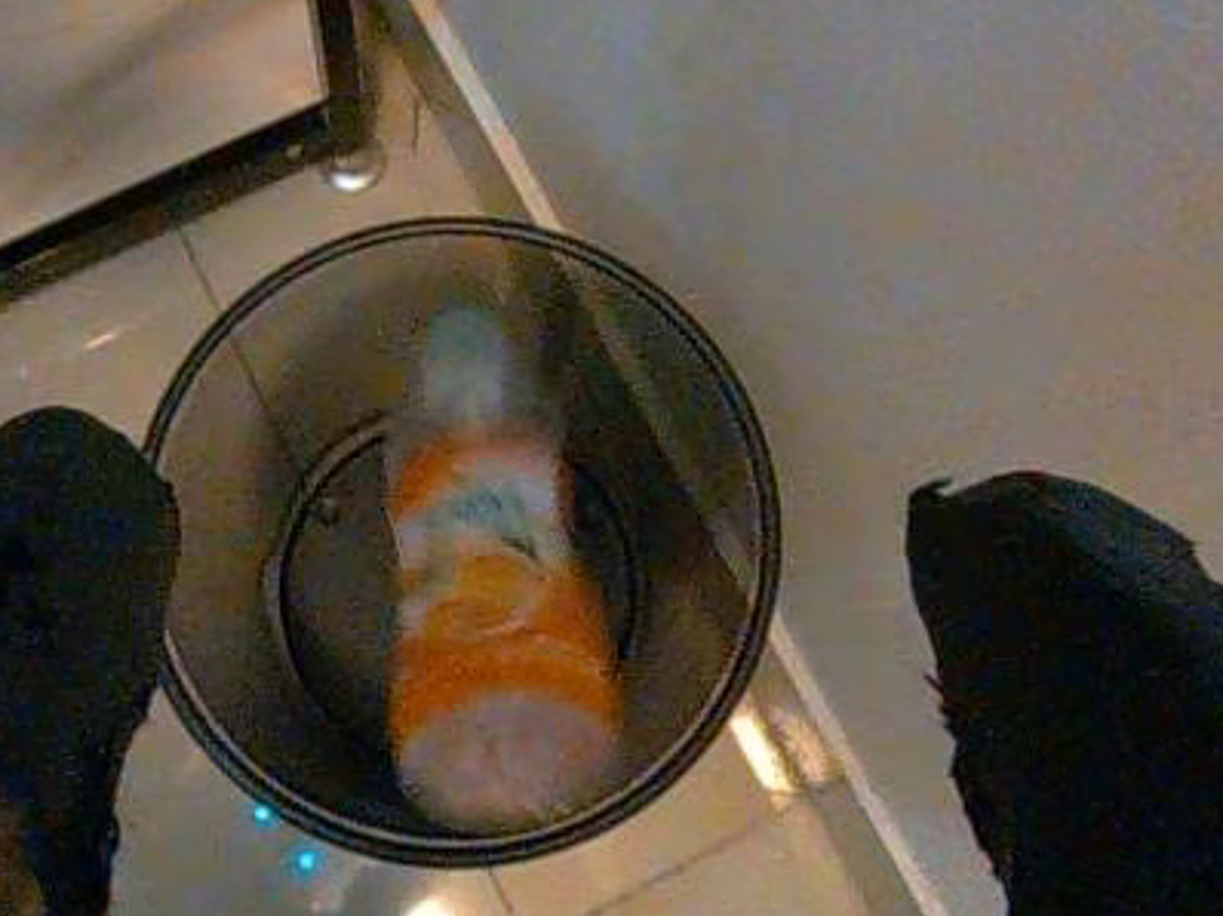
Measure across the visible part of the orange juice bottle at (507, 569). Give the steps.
Actual size ≈ 7.9 cm
Endpoints: (401, 571), (583, 568)
Size in pixels = √((583 - 401)² + (571 - 568)²) = 182 px
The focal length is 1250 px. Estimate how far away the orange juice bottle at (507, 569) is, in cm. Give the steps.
Depth = focal length × actual size / size in pixels = 1250 × 7.9 / 182 = 54.3 cm
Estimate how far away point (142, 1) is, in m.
0.79
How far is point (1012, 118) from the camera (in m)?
0.31
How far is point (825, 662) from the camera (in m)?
0.64
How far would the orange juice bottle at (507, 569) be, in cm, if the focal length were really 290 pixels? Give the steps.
Depth = focal length × actual size / size in pixels = 290 × 7.9 / 182 = 12.6 cm
